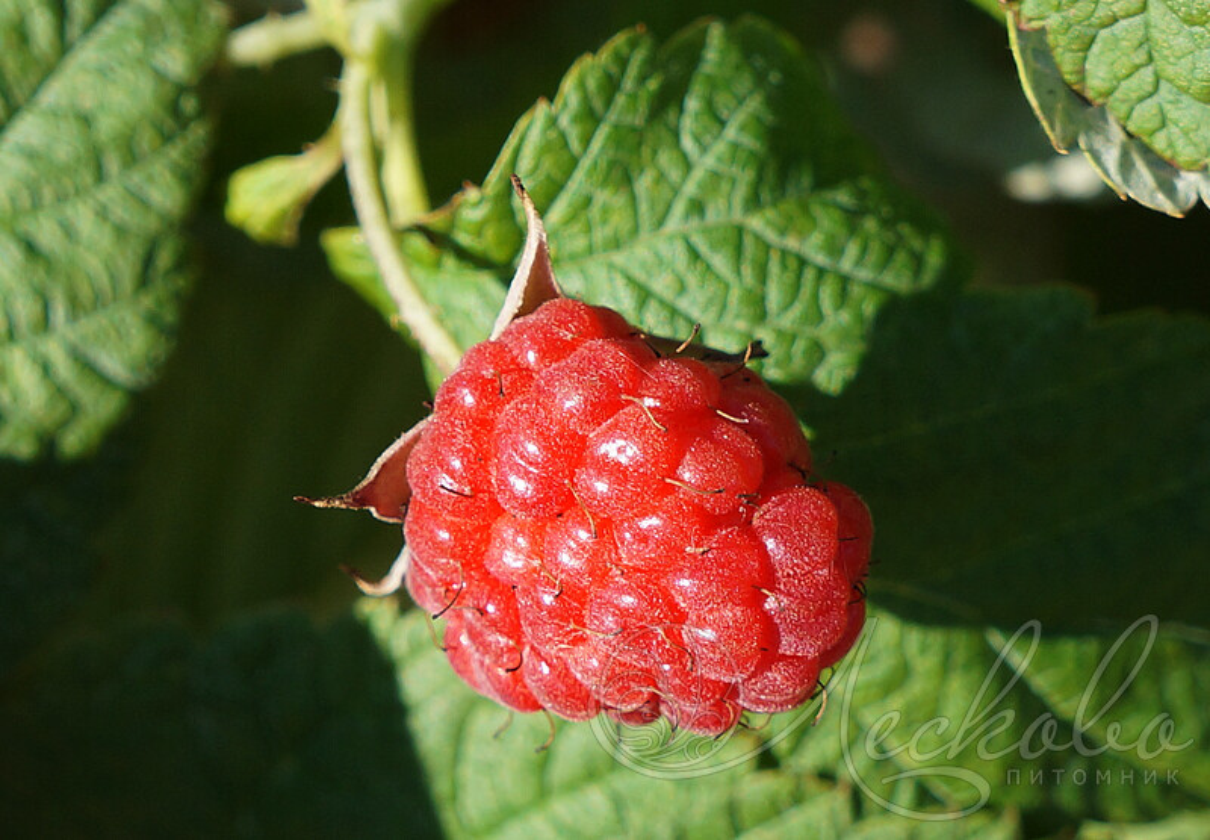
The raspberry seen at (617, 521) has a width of 2.0 cm.
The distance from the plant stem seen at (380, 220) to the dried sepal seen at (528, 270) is 1.6 cm.
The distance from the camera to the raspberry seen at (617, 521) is 7.7 cm.
